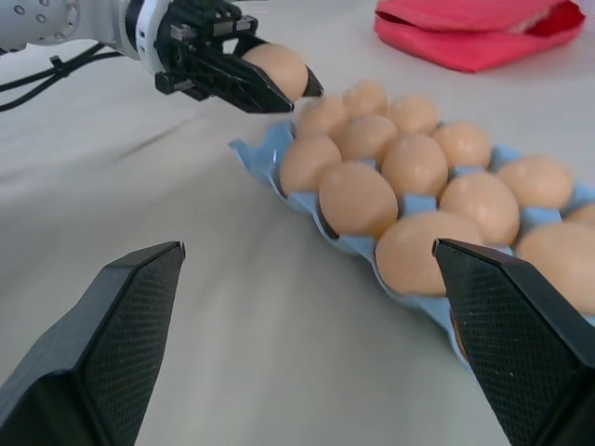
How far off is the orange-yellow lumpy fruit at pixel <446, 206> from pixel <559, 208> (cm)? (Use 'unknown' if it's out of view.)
unknown

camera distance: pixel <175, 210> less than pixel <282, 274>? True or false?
False.

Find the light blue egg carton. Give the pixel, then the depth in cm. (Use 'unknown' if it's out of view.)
<263, 156>, 26.2 cm

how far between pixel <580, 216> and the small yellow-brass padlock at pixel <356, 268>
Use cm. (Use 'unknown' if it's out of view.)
unknown

